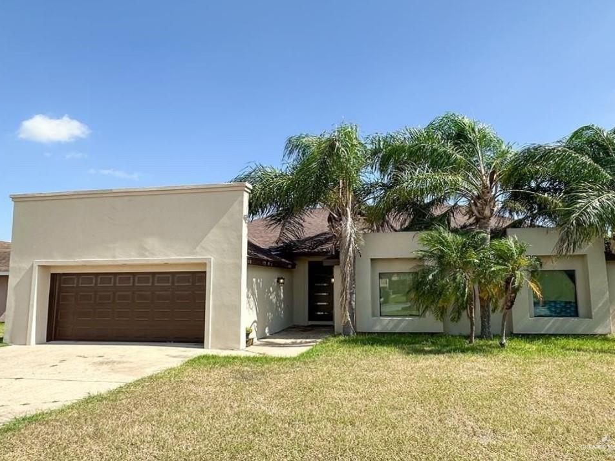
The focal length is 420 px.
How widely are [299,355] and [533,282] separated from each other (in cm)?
666

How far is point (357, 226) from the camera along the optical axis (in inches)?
568

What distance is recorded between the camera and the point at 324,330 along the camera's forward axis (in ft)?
52.6

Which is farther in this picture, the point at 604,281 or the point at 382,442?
the point at 604,281

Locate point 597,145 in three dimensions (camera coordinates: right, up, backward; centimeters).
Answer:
(893, 261, -1280)

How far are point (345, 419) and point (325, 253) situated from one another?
38.3 feet

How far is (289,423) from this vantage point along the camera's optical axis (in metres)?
5.57

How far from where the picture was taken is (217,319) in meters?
12.0

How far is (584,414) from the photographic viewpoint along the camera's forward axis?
5.76 metres

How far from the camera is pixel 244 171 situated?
15202 millimetres

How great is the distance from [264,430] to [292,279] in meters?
12.9

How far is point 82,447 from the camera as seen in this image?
4861 mm

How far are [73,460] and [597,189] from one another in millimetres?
13830

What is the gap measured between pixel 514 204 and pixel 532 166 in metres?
2.39

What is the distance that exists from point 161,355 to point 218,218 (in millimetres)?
4057

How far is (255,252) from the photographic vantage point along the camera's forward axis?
47.5 ft

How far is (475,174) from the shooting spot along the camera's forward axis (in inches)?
521

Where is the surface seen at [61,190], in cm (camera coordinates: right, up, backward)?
(-784, 128, -1339)

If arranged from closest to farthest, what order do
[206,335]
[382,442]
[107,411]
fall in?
1. [382,442]
2. [107,411]
3. [206,335]

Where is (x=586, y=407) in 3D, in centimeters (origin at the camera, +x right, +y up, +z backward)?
(408, -258, -608)

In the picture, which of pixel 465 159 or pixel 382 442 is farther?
pixel 465 159

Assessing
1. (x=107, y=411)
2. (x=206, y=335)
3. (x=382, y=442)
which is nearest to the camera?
(x=382, y=442)

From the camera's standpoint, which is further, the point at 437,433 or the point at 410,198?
the point at 410,198
